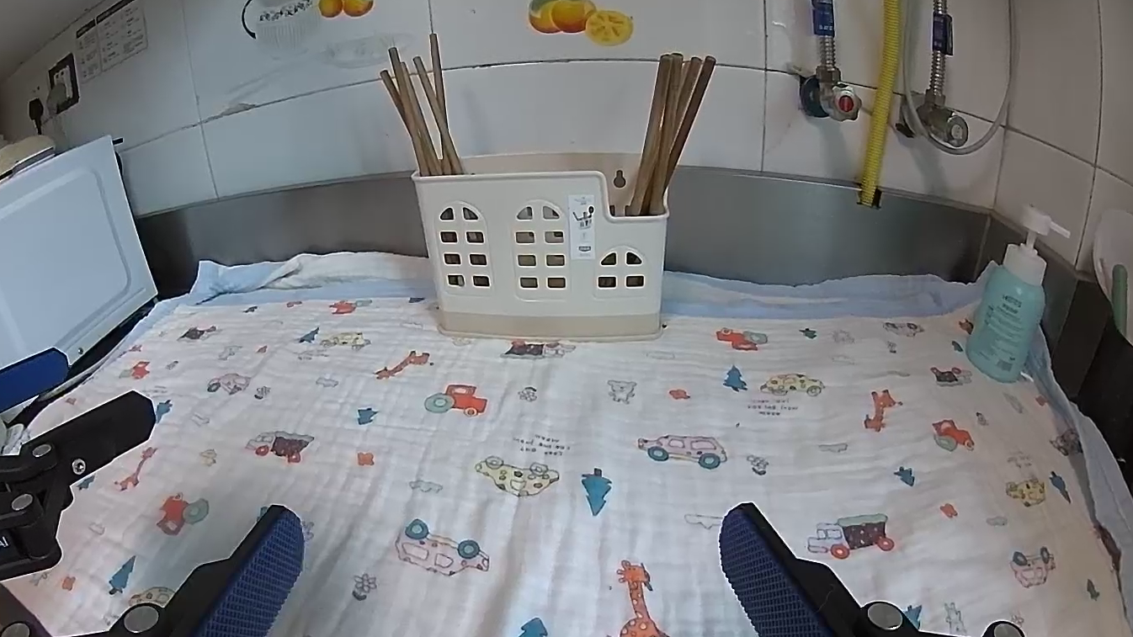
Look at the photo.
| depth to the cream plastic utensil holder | 39.3 cm. |
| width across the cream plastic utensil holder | 18.8 cm. |
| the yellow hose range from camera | 32.1 cm. |
